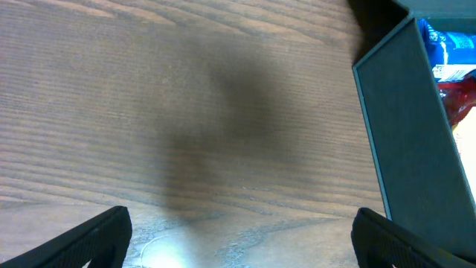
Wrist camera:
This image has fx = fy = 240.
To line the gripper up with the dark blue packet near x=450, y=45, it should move 7.0 in to the right and 2.0 in up.
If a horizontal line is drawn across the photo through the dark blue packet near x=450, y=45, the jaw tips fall below it.
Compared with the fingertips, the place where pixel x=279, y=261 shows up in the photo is lower.
